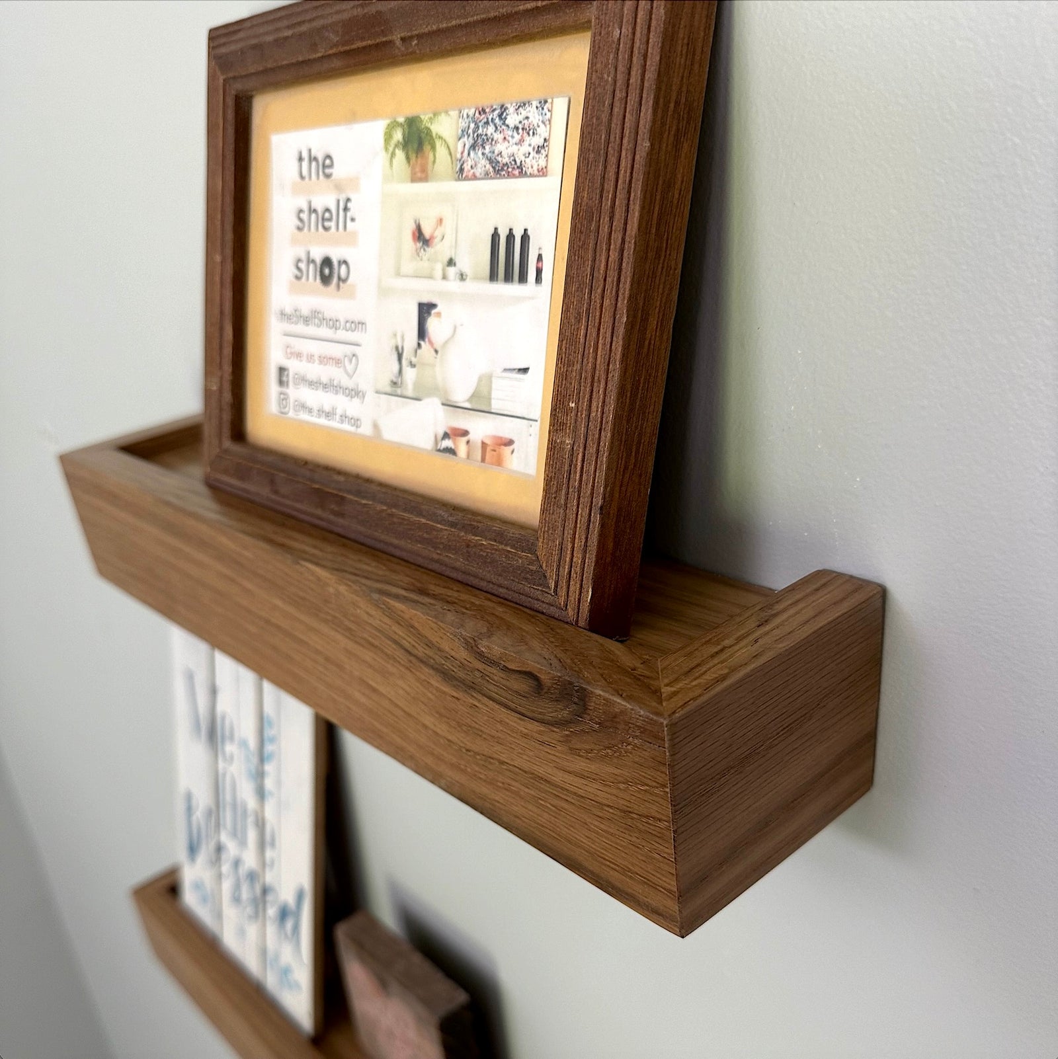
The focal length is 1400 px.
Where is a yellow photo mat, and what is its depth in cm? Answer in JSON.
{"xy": [397, 100], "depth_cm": 42.5}
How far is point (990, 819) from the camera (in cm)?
38.3
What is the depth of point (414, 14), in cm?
40.4
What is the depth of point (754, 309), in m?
0.395
